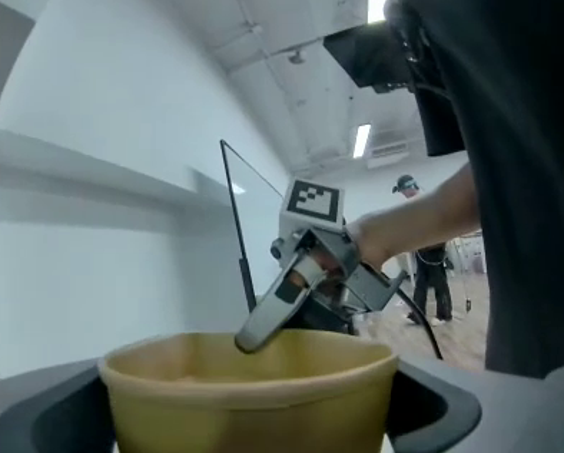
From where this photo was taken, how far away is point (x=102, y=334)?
17.8 inches

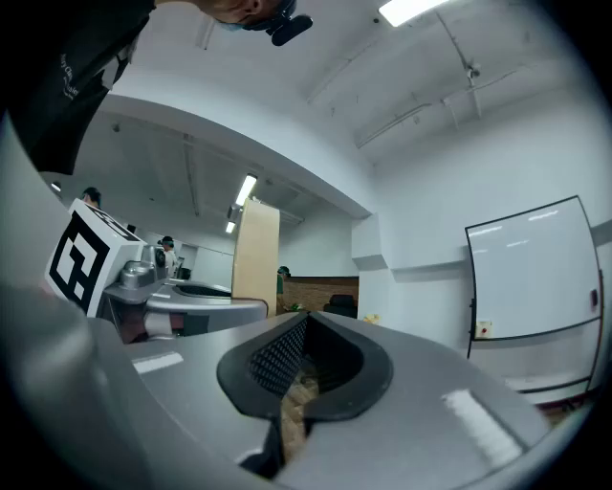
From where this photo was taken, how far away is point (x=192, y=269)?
180.8 inches

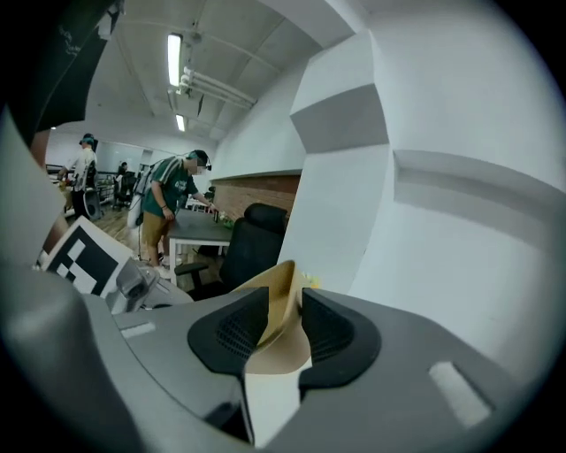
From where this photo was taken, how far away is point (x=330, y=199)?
20.1 inches

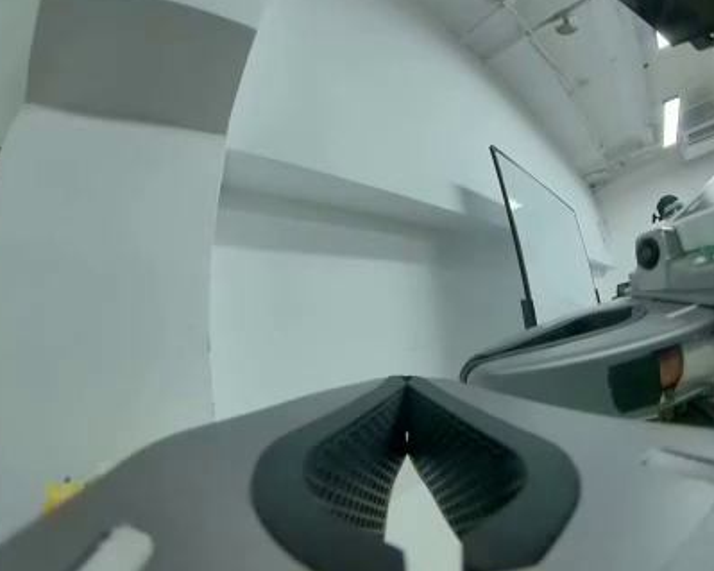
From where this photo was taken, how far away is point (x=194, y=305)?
15.5 inches

